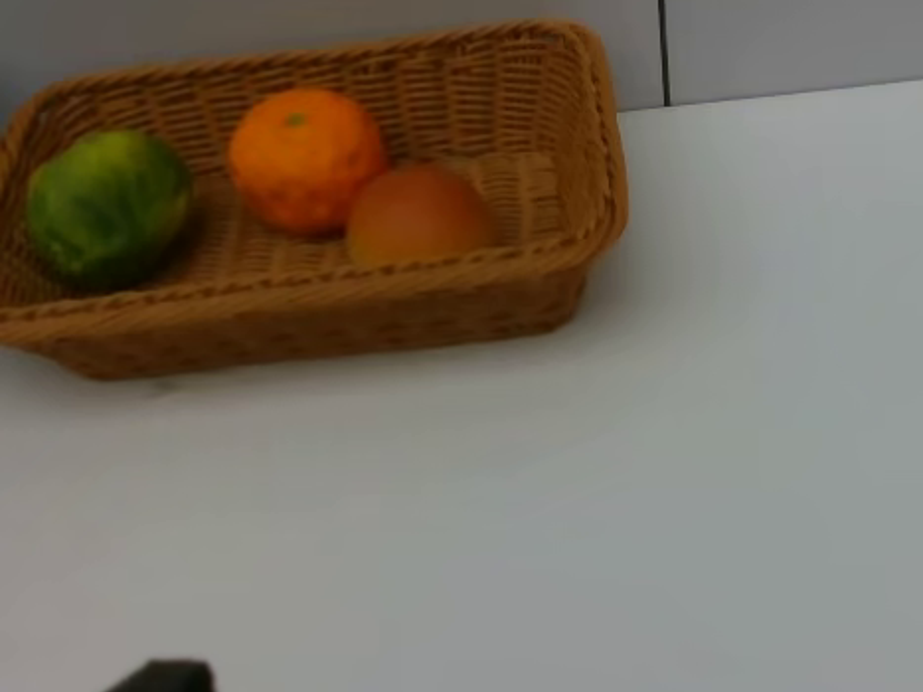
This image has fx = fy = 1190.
required jaw opening for the green fruit: 7.5 cm
